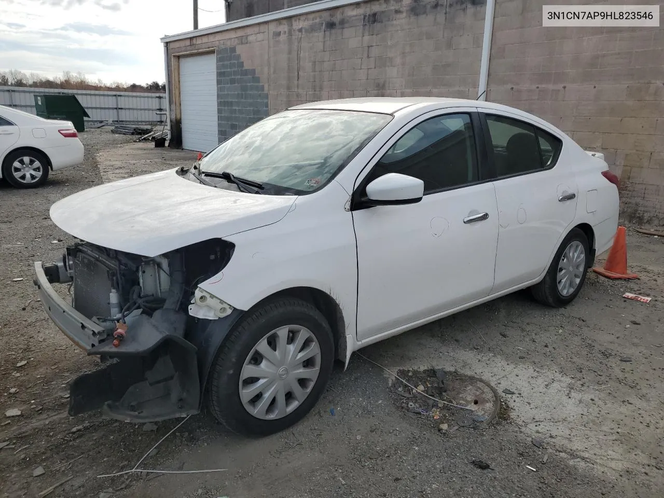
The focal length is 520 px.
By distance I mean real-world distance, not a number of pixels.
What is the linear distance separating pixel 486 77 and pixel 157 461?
8.28 meters

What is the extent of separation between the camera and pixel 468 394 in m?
3.27

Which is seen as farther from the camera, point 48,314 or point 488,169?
point 488,169

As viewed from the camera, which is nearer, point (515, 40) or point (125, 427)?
point (125, 427)

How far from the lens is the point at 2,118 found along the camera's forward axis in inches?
369

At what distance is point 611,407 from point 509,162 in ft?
5.82

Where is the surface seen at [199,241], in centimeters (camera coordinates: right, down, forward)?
(-61, -3, 242)

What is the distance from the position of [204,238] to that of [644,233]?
7.07m

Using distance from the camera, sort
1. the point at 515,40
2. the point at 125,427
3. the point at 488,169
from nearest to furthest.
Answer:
1. the point at 125,427
2. the point at 488,169
3. the point at 515,40

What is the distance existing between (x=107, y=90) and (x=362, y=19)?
38550 millimetres

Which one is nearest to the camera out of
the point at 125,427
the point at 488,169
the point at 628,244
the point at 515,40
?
the point at 125,427

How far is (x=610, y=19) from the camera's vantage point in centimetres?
743

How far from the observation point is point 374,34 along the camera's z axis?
35.6 ft

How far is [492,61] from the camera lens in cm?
888

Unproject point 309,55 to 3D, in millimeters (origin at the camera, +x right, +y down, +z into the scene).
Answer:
(-539, -4618, 12492)

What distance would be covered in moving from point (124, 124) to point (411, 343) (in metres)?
29.9

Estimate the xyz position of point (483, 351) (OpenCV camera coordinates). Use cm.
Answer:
(112, 75, 385)

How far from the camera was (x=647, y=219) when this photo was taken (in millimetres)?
7609

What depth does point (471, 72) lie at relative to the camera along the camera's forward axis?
9.20m

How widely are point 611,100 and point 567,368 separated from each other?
5.54 metres

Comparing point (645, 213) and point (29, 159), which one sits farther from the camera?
point (29, 159)

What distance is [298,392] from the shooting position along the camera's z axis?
111 inches

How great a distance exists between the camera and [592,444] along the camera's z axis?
111 inches
